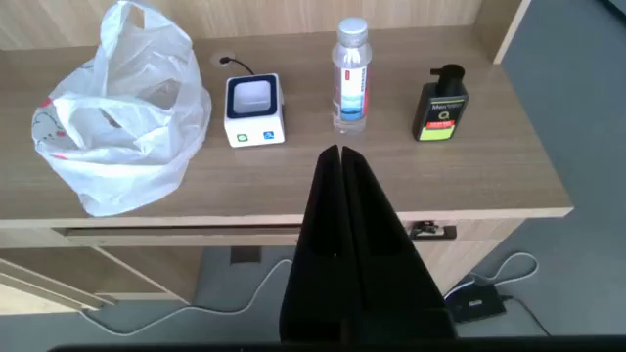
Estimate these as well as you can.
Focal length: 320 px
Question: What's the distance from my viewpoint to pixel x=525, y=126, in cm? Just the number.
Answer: 56.7

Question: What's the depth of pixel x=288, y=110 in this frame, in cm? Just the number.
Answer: 61.0

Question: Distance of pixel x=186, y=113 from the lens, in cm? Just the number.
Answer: 49.7

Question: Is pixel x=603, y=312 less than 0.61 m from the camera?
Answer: No

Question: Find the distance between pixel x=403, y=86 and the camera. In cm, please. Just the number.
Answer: 63.5

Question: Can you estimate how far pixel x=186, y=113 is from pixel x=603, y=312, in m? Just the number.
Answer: 1.409

